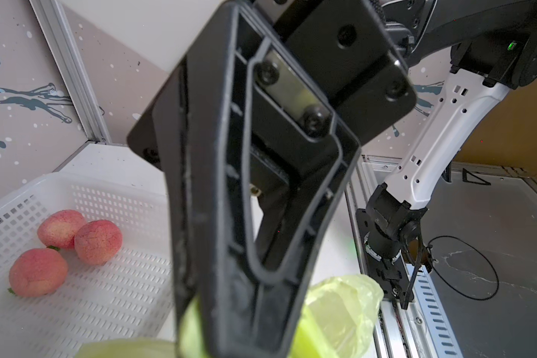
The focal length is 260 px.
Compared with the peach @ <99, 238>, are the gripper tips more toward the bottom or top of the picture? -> The gripper tips are closer to the bottom edge than the peach @ <99, 238>.
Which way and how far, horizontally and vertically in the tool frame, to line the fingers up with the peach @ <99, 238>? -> Shift 297mm to the left and 193mm down.
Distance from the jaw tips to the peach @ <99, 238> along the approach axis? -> 264mm from the fingertips.
